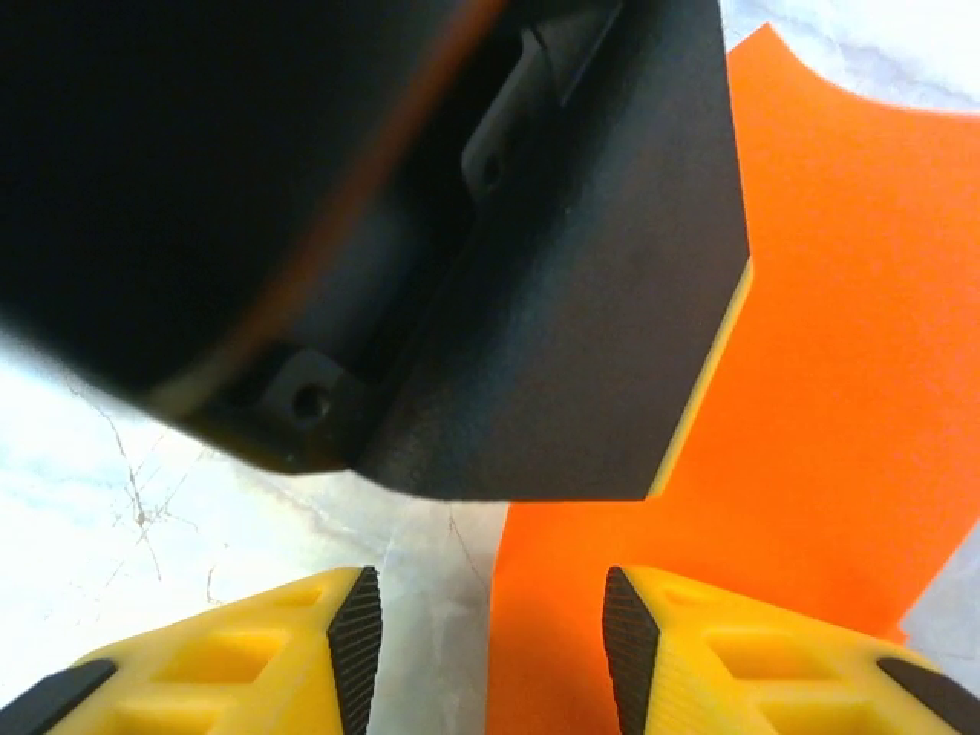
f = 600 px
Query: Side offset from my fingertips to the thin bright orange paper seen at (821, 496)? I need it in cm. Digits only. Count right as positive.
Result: 6.4
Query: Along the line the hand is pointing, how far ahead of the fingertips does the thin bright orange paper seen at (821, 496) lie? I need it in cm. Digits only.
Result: 2.6
